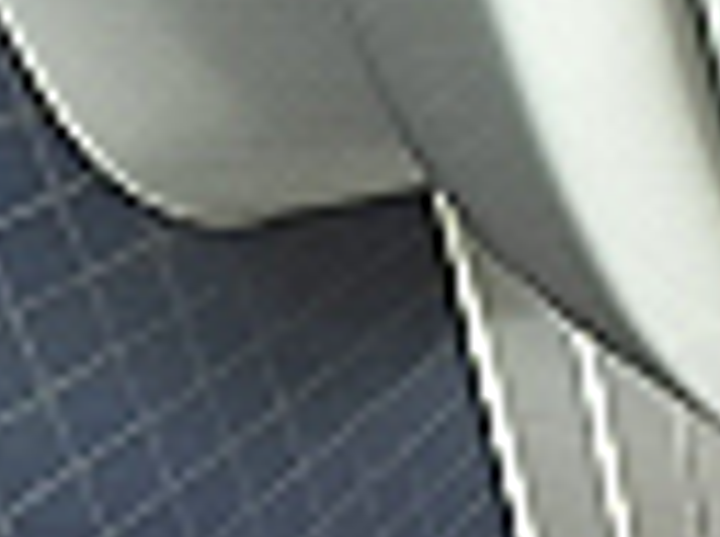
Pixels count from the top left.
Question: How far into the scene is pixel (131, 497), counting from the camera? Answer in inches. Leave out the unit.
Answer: 25.5

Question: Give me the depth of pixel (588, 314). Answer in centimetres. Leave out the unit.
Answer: 34.6

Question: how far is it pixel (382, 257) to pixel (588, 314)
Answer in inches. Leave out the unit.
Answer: 18.4

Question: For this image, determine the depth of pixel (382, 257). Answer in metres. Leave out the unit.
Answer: 0.811

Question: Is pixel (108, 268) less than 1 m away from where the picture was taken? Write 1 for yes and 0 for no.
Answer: 1

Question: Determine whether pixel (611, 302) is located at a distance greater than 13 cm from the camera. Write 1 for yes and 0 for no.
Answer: 1

